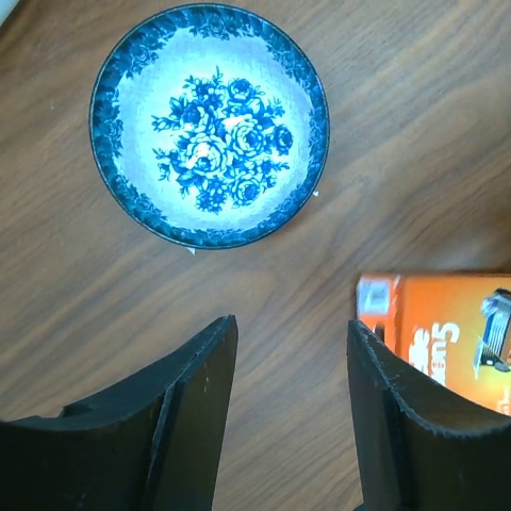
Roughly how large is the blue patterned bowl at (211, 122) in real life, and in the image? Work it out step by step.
Physical span ≈ 12.1 cm
Edges: (122, 39), (295, 212)
Span in pixels = √((295 - 122)² + (212 - 39)²) = 245 px
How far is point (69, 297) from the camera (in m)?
0.271
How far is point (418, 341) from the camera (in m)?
0.262
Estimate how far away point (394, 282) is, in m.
0.269
